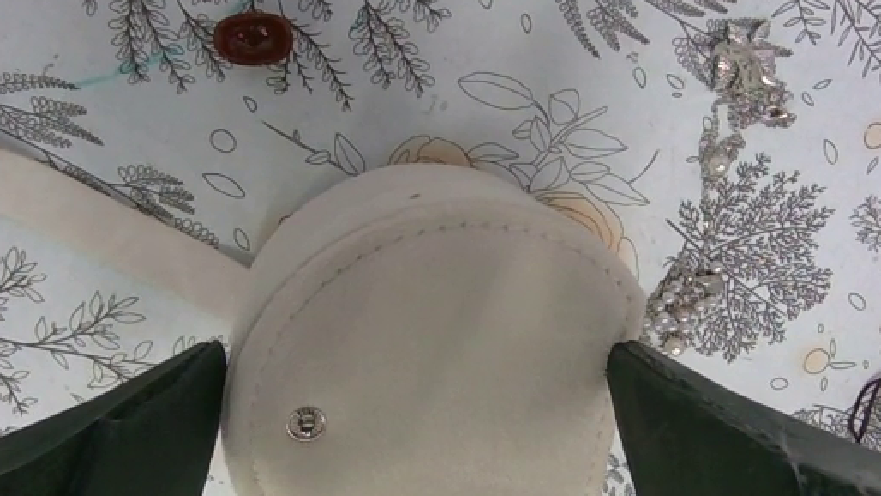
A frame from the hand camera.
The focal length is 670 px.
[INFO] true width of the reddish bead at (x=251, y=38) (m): 0.012
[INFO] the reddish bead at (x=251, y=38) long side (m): 0.019
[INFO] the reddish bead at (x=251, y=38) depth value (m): 0.157
